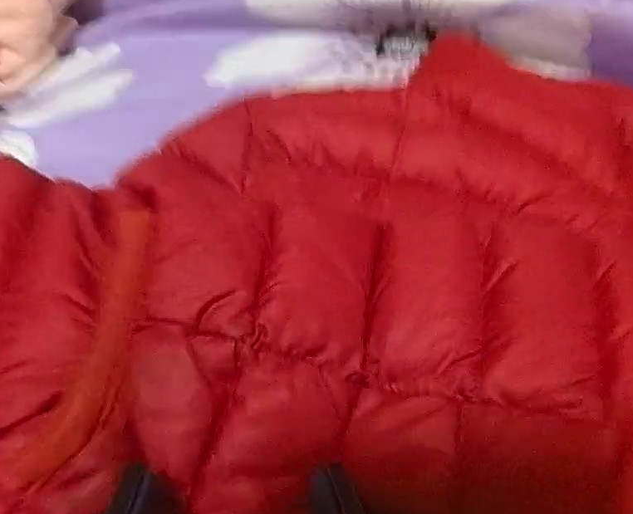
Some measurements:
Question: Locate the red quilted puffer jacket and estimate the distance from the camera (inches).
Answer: column 404, row 291, 6 in

